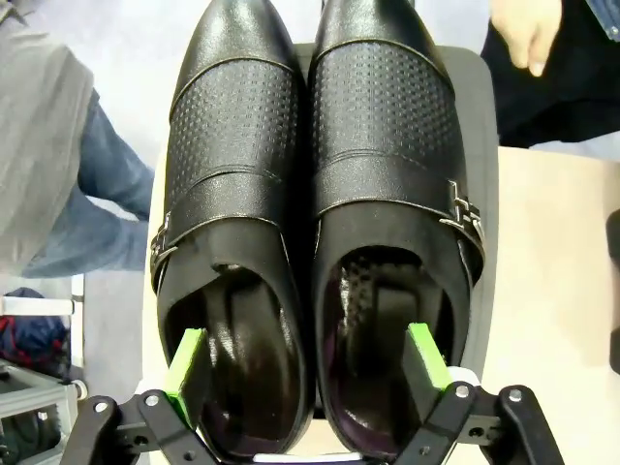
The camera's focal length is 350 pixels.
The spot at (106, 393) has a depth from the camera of 118.0 centimeters.
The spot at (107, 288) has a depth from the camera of 125.2 centimeters.
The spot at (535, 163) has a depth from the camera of 30.2 centimeters.
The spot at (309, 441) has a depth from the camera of 27.9 centimeters.
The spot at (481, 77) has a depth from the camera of 19.6 centimeters.
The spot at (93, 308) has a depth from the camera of 124.5 centimeters.
